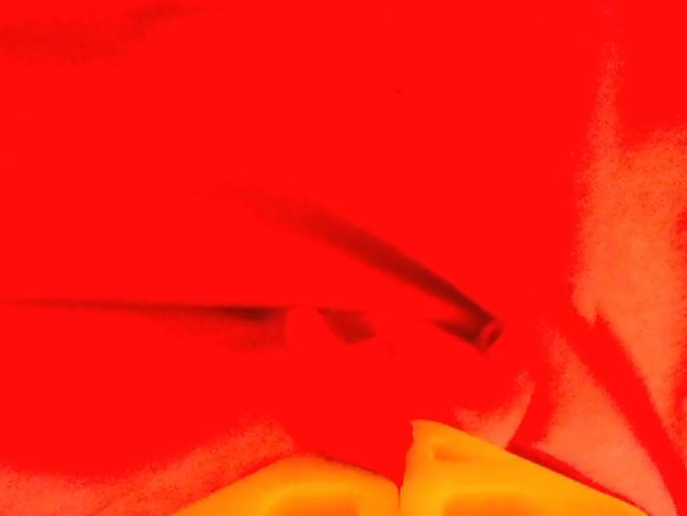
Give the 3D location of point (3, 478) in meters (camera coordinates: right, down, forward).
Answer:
(-0.047, 0.030, 0.091)

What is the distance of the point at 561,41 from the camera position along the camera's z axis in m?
0.09

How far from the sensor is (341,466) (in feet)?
0.25

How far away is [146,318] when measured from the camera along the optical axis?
9.1 centimetres

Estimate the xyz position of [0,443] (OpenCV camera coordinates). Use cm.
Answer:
(-4.7, 2.5, 9.1)

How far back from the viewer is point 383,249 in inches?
3.55

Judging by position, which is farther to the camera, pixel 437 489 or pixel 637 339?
pixel 637 339

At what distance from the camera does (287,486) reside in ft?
0.24

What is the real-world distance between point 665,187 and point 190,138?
7.5 centimetres

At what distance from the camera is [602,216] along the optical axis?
3.80 inches

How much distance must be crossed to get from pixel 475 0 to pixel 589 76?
0.071ft

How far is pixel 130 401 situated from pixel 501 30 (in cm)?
7.4

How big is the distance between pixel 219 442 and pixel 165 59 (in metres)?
0.05

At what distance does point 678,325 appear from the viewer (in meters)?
0.11

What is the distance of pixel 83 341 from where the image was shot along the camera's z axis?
3.56 inches

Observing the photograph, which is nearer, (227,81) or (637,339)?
(227,81)

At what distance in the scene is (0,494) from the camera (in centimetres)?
9.2

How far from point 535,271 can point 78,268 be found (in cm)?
6.6

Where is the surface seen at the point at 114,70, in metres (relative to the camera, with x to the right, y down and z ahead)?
(-0.028, -0.023, 0.077)

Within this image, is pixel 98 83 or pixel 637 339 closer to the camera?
pixel 98 83

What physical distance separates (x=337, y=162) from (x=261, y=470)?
0.04 m
